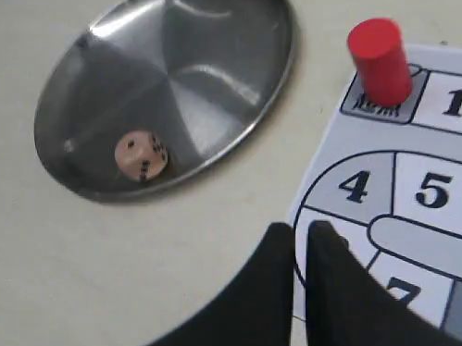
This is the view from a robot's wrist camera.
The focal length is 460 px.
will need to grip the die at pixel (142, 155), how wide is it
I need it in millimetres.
38 millimetres
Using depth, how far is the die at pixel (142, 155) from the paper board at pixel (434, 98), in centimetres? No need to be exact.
21 centimetres
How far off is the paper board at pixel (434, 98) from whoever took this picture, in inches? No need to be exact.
13 inches
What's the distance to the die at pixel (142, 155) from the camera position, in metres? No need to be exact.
0.33 metres
